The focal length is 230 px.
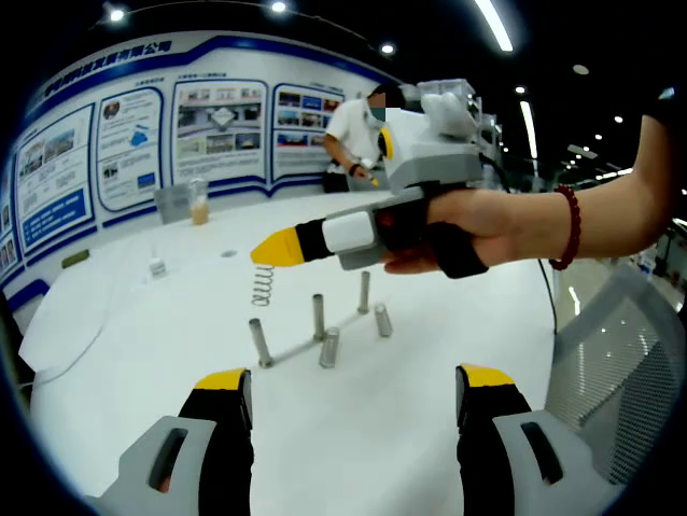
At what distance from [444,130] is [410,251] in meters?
0.099

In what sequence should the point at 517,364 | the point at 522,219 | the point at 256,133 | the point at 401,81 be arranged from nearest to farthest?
the point at 522,219, the point at 517,364, the point at 256,133, the point at 401,81

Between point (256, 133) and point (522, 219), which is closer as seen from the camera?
point (522, 219)

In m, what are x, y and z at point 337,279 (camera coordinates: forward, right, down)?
(0.384, -0.010, 0.036)

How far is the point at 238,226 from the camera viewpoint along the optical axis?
68.5 centimetres

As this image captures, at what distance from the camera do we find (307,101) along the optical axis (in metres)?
2.108

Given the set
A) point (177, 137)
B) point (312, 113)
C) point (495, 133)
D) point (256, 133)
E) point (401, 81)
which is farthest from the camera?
point (401, 81)

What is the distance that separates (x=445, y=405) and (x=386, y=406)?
0.184 ft

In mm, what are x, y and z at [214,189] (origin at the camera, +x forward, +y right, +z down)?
(1847, -1218, -655)

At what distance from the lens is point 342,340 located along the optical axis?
0.251 meters

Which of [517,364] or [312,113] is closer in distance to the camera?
[517,364]

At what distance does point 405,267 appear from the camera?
184 millimetres

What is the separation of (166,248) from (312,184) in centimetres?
225.7

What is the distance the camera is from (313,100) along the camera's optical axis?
2.149 m

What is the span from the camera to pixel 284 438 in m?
0.137

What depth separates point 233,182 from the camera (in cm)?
195.4

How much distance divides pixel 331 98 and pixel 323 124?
1.222 ft

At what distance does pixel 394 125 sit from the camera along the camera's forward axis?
139 millimetres

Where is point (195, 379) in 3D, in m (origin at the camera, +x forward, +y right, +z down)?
(0.176, -0.156, 0.125)

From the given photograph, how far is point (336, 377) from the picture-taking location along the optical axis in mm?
202

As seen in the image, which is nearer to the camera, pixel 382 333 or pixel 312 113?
pixel 382 333

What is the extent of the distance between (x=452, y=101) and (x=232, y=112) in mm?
2282

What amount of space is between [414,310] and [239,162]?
2201 mm
